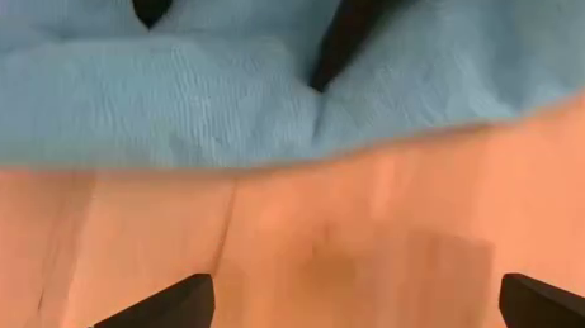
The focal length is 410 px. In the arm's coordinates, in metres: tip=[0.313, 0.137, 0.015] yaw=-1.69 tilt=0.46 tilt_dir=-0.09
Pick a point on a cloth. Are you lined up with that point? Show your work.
Cloth: at (66, 89)
Going straight down, the gripper lands at: (366, 289)
Offset right in the image ~ -0.091 m
Offset up in the image ~ 0.061 m
Image right, in the arm's axes = (cos(yaw), sin(yaw)) = (cos(-1.69), sin(-1.69)) = (-0.119, -0.993)
Image up, in the arm's axes = (-sin(yaw), cos(yaw)) = (0.993, -0.119)
Move = offset right * image right + offset up * image up = -0.091 * (-0.119, -0.993) + 0.061 * (0.993, -0.119) = (0.071, 0.083) m
Goal = tip + move = (0.313, 0.137) + (0.071, 0.083) = (0.384, 0.220) m
Distance to move = sqrt(0.071**2 + 0.083**2) = 0.109 m
Lined up (within 0.02 m)? 0.109 >= 0.02, so no
